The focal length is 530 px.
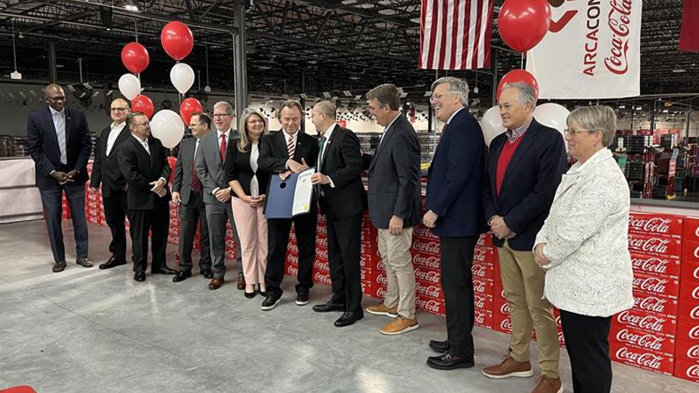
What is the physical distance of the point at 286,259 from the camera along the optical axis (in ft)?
18.2

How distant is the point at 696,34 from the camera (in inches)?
156

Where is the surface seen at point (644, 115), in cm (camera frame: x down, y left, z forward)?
(-738, -2674, 4829)

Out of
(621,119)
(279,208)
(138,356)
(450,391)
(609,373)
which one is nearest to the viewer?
(609,373)

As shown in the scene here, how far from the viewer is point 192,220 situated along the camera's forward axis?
17.6 feet

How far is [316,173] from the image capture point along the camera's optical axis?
154 inches

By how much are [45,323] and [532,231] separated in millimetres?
3696

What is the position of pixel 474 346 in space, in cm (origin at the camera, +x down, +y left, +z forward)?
(102, -85, 364)

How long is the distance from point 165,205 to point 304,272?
190cm

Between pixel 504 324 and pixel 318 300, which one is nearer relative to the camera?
pixel 504 324

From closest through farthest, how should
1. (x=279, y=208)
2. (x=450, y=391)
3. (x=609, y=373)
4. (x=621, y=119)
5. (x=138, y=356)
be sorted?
1. (x=609, y=373)
2. (x=450, y=391)
3. (x=138, y=356)
4. (x=279, y=208)
5. (x=621, y=119)

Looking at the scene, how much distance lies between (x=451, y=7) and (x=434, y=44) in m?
0.38

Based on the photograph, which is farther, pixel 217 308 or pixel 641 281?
pixel 217 308

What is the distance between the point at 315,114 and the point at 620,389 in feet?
8.61

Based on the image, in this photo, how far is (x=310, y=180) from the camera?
401 centimetres

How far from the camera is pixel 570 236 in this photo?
2.25 meters

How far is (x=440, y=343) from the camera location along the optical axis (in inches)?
140

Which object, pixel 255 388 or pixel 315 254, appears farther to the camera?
pixel 315 254

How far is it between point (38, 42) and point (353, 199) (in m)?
19.2

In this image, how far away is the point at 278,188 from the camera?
4.23 m

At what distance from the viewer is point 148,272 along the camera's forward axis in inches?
222

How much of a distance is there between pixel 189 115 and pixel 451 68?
4178mm

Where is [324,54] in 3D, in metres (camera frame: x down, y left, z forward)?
(-6.24, 1.10, 23.55)
